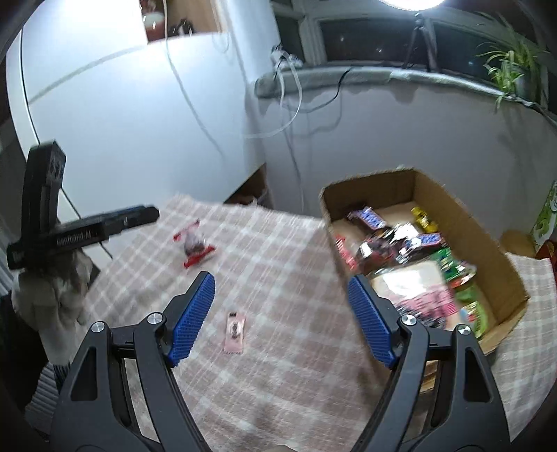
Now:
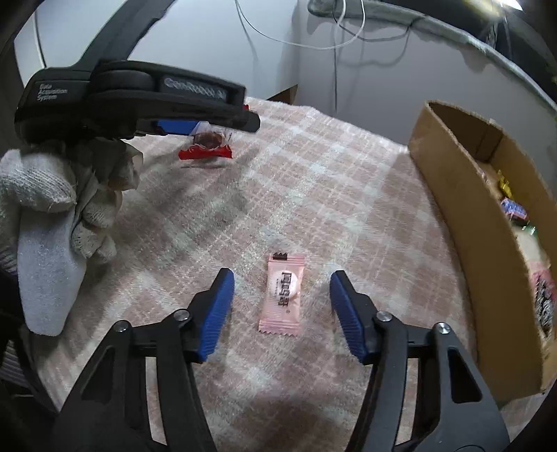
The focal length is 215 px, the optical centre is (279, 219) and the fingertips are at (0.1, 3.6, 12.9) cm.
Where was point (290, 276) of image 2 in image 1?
[237, 324]
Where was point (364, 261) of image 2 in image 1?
[279, 312]
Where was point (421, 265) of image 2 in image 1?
[320, 309]
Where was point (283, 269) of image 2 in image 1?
[234, 320]
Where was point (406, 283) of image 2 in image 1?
[307, 321]
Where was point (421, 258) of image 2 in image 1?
[320, 305]
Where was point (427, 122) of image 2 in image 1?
[323, 205]
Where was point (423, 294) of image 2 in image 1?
[320, 327]
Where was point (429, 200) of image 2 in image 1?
[333, 262]
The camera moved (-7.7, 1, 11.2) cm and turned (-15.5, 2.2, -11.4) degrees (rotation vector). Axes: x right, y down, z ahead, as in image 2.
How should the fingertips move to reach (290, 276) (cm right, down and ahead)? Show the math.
In image 1: (237, 324)
Lens distortion: too large to triangulate
Depth ≈ 12.1 cm
Right of the camera = (x - centre x) * depth / focal length = (290 - 279) * 12.1 / 215 = 0.6 cm
Down from the camera = (y - centre y) * depth / focal length = (276 - 219) * 12.1 / 215 = 3.2 cm
From the fingertips = (right, down, depth) - fingertips = (0.6, 3.2, 12.1) - (0.1, 3.6, 12.9) = (0.5, -0.4, -0.8) cm
Between the fingers? yes
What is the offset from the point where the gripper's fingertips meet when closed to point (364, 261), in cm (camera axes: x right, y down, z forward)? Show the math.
In image 1: (279, 312)
Lens distortion: small
Corrected for the turn = (279, 312) rotated by (15.5, -2.2, 11.4) degrees = (259, 247)
Parallax in x = 259 - 364 = -105 px
Pixels from centre = 259 - 279 = -20 px
Depth = (focal length * move right - pixels from centre * move ahead) / parallax = (215 * (-7.7) - (-20) * 11.2) / (-105) = (-1655.5 - (-224)) / (-105) = -1431.5 / (-105) = 13.6 cm
Right of the camera ≈ 5.8 cm
Down from the camera ≈ 2.9 cm
From the fingertips = (right, down, depth) - fingertips = (5.8, 2.9, 13.6) - (0.1, 3.6, 12.9) = (5.7, -0.7, 0.7) cm
Between the fingers? no
